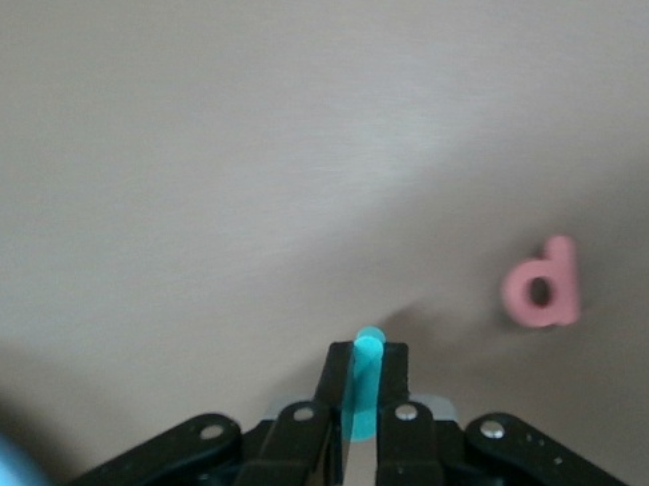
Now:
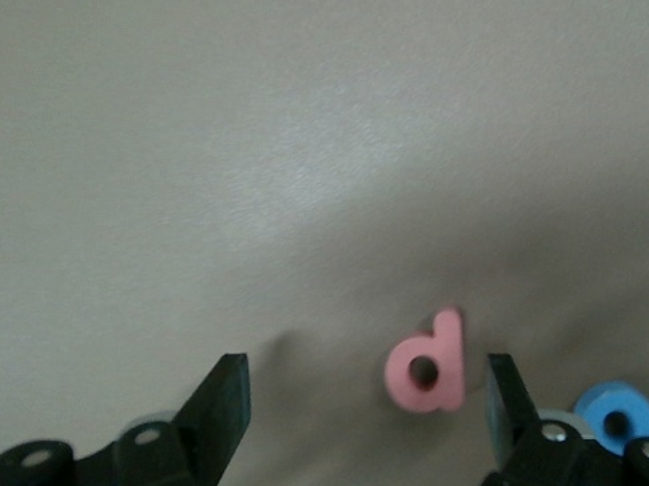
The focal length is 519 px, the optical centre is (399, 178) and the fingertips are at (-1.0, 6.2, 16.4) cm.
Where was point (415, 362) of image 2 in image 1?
[532, 283]
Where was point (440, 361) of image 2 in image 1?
[555, 280]
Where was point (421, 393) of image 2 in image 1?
[538, 310]
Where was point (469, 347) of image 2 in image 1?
[581, 268]
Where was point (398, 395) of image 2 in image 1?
[516, 313]
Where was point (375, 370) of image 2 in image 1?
[494, 292]
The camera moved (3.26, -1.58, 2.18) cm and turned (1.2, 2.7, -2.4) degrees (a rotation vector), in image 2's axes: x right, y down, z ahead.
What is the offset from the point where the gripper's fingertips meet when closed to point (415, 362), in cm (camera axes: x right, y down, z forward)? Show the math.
Same point in image 1: (532, 283)
Lens distortion: small
Without the rotation = (532, 283) rotated by (-1.2, -2.7, 2.4) degrees = (502, 298)
Parallax in x = 502 - 415 = 87 px
Pixels from centre = 502 - 399 = 103 px
Depth = (focal length * move right - pixels from centre * move ahead) / parallax = (519 * 3.26 - 103 * 2.18) / 87 = (1691.94 - 224.54) / 87 = 1467.4 / 87 = 16.9 cm
Right of the camera = (x - centre x) * depth / focal length = (415 - 399) * 16.9 / 519 = 0.5 cm
Down from the camera = (y - centre y) * depth / focal length = (362 - 178) * 16.9 / 519 = 6.0 cm
From the fingertips = (right, down, depth) - fingertips = (0.5, 6.0, 16.9) - (-1.0, 6.2, 16.4) = (1.5, -0.2, 0.5) cm
Between the fingers? yes
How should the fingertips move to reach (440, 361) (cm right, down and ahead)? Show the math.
Same point in image 1: (555, 280)
Lens distortion: small
Without the rotation = (555, 280) rotated by (-1.2, -2.7, 2.4) degrees = (525, 296)
Parallax in x = 525 - 440 = 85 px
Pixels from centre = 525 - 399 = 126 px
Depth = (focal length * move right - pixels from centre * move ahead) / parallax = (519 * 3.26 - 126 * 2.18) / 85 = (1691.94 - 274.68) / 85 = 1417.26 / 85 = 16.7 cm
Right of the camera = (x - centre x) * depth / focal length = (440 - 399) * 16.7 / 519 = 1.3 cm
Down from the camera = (y - centre y) * depth / focal length = (361 - 178) * 16.7 / 519 = 5.9 cm
From the fingertips = (right, down, depth) - fingertips = (1.3, 5.9, 16.7) - (-1.0, 6.2, 16.4) = (2.3, -0.3, 0.3) cm
Between the fingers? maybe
